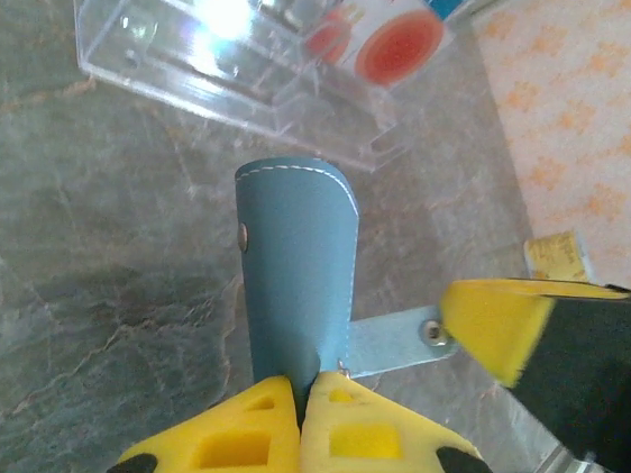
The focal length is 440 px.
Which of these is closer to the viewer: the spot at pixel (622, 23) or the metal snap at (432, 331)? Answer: The metal snap at (432, 331).
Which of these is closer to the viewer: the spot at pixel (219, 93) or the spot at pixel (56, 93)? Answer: The spot at pixel (56, 93).
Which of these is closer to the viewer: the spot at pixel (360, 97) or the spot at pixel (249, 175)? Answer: The spot at pixel (249, 175).
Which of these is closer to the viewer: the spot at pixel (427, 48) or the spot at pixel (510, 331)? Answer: The spot at pixel (510, 331).
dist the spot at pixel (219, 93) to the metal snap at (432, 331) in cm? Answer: 14.0 cm.
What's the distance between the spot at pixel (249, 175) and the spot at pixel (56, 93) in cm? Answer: 9.1 cm.
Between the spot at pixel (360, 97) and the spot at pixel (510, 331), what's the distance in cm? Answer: 16.6 cm.
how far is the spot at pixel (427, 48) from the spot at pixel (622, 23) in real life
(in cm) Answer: 60.3 cm.
